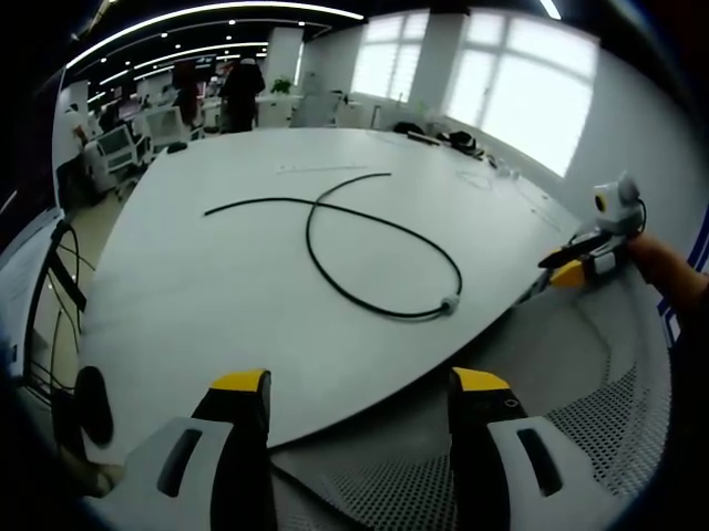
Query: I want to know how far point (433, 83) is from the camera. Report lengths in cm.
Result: 214.3 cm
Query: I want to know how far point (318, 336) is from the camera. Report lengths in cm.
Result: 26.1 cm
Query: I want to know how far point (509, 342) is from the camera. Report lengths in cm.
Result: 26.9 cm
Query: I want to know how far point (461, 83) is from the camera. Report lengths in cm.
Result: 189.7 cm
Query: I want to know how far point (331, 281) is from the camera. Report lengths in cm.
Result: 32.2 cm
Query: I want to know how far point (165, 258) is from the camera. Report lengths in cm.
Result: 28.9 cm
